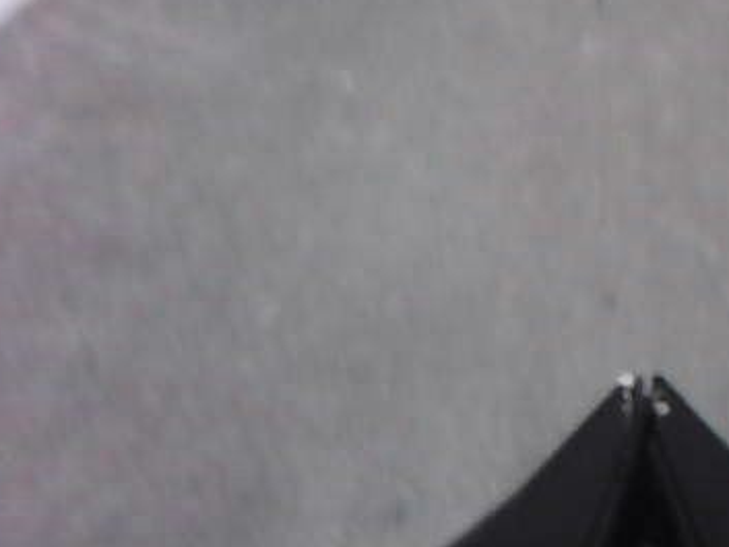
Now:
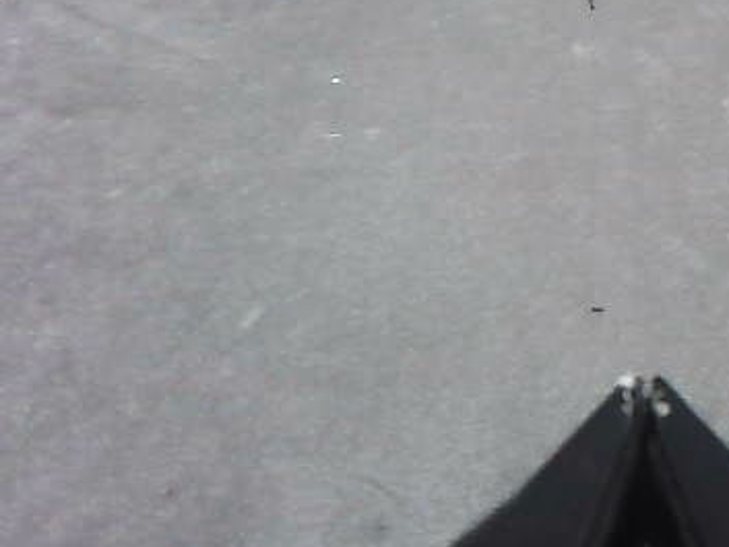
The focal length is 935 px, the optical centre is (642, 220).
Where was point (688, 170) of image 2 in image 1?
[699, 160]
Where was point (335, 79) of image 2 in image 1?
[347, 80]
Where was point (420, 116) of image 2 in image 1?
[432, 114]
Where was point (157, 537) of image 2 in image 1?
[182, 528]
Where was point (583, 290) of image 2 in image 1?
[596, 279]
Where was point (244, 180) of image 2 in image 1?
[260, 181]
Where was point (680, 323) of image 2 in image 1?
[693, 309]
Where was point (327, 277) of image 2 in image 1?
[343, 273]
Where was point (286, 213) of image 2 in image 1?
[301, 212]
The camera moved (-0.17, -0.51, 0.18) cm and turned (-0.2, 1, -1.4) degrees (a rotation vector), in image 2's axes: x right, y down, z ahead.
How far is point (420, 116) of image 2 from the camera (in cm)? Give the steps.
Match in image 1: (432, 114)
Lens distortion: small
With the camera's turn undone = (432, 114) rotated by (0.2, -1, 1.4) degrees = (417, 105)
Parallax in y = 105 − 116 = -11 px
Pixels from centre = 105 − 220 = -115 px
Depth = (focal length × move down − pixels from centre × move ahead) / parallax = (935 × (-0.51) − (-115) × 0.18) / (-11) = (-476.85 − (-20.7)) / (-11) = -456.15 / (-11) = 41.5 cm
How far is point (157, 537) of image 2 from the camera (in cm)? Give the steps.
Match in image 1: (182, 528)
Lens distortion: small
With the camera's turn undone = (182, 528) rotated by (0.2, -1, 1.4) degrees = (155, 515)
Parallax in y = 515 − 537 = -22 px
Pixels from centre = 515 − 220 = 295 px
Depth = (focal length × move down − pixels from centre × move ahead) / parallax = (935 × (-0.51) − 295 × 0.18) / (-22) = (-476.85 − 53.1) / (-22) = -529.95 / (-22) = 24.1 cm
